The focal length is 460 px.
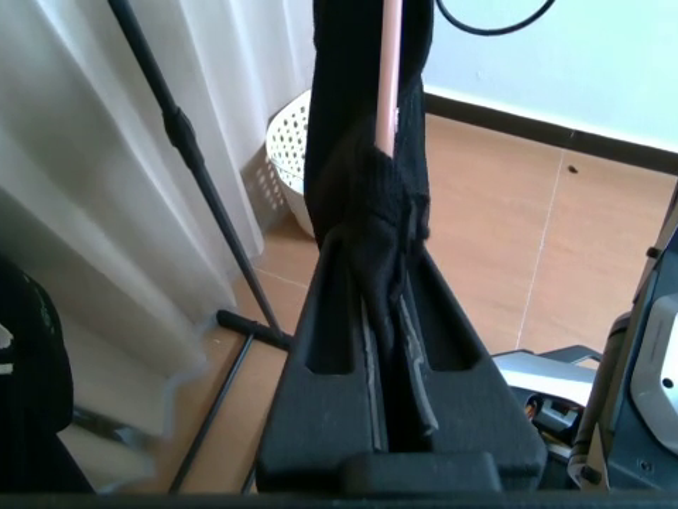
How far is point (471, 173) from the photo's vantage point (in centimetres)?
156.2

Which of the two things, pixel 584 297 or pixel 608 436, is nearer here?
pixel 608 436

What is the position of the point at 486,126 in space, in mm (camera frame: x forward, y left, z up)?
(1644, -529, 460)

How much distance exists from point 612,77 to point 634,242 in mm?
488

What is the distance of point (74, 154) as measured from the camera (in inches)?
26.11

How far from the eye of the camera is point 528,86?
1.455 meters

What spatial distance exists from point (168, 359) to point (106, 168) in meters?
0.545

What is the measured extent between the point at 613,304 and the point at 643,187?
463 millimetres

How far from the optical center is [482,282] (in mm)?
1339

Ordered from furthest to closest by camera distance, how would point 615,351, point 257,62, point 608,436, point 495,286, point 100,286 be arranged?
1. point 495,286
2. point 257,62
3. point 100,286
4. point 615,351
5. point 608,436

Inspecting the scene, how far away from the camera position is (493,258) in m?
1.379

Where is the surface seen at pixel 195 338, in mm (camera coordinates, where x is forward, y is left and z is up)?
(1192, 375, -220)

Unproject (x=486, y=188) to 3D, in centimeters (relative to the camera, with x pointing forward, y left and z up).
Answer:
(152.1, -48.9, 21.8)

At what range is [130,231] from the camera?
0.835m

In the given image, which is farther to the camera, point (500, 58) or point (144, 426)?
point (500, 58)

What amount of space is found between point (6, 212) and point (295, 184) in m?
0.758

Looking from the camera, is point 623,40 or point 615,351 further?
point 623,40

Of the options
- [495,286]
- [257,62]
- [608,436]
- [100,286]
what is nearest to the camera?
[608,436]

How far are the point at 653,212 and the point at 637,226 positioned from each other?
0.080m

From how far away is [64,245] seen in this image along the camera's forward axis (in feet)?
2.191

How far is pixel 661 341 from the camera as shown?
14.57 inches

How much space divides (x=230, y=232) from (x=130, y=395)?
491mm

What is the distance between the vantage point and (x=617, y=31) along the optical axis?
1.210 metres
